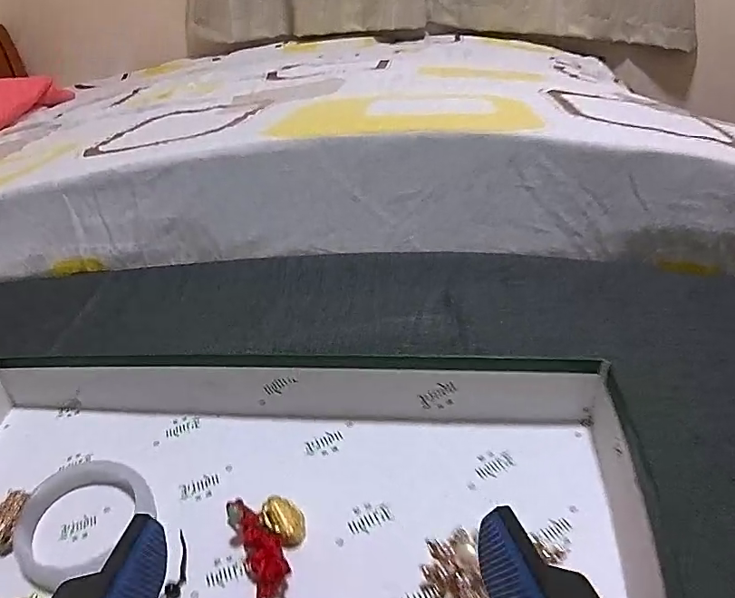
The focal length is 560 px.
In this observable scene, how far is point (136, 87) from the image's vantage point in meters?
1.28

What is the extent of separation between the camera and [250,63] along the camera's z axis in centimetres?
133.4

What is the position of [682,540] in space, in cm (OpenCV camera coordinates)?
(13.1, 9.1, 18.3)

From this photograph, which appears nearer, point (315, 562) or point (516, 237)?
point (315, 562)

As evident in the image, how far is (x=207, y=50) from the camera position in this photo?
5.741 feet

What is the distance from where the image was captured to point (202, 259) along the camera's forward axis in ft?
1.59

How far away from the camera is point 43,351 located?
1.190 feet

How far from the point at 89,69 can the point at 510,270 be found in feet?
6.70

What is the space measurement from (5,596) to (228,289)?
0.936 feet

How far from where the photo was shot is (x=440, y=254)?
44.1cm

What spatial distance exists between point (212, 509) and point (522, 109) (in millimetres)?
482

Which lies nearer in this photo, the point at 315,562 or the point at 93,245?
the point at 315,562

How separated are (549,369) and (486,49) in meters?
1.31

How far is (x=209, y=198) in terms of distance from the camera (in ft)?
1.56

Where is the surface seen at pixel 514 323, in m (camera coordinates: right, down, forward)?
(0.094, 0.014, 0.349)

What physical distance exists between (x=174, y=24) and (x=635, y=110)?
67.26 inches

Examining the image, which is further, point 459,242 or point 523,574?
point 459,242

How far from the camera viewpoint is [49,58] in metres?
1.81

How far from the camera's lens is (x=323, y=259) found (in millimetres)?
447

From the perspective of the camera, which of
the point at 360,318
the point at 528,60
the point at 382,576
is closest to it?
the point at 382,576

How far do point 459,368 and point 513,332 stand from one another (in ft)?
0.37

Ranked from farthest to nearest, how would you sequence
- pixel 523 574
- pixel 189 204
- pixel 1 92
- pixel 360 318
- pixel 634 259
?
pixel 1 92 > pixel 189 204 > pixel 634 259 > pixel 360 318 > pixel 523 574

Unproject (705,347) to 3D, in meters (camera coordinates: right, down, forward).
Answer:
(0.220, 0.023, 0.313)
